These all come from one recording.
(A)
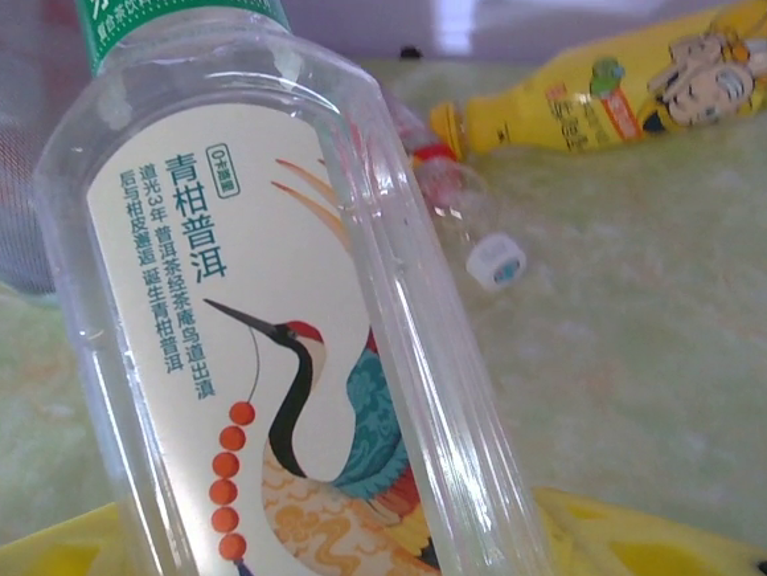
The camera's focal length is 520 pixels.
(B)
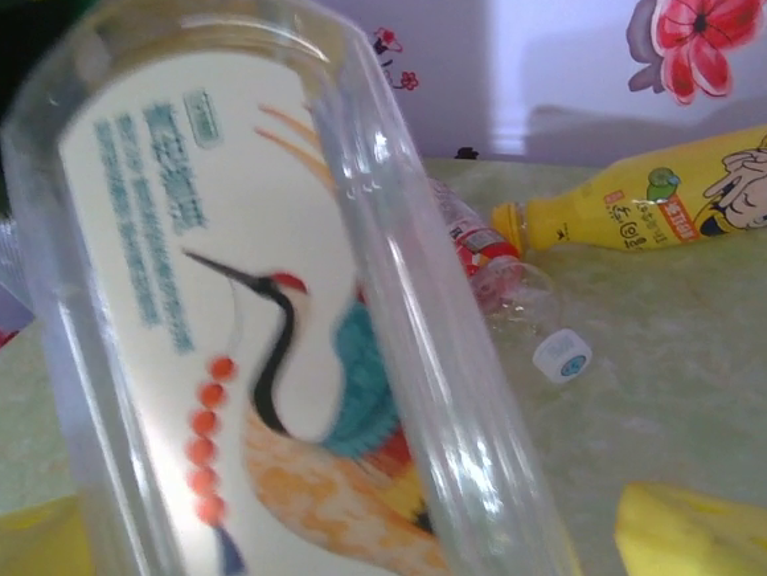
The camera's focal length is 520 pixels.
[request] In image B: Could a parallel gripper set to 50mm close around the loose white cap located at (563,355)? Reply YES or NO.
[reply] YES.
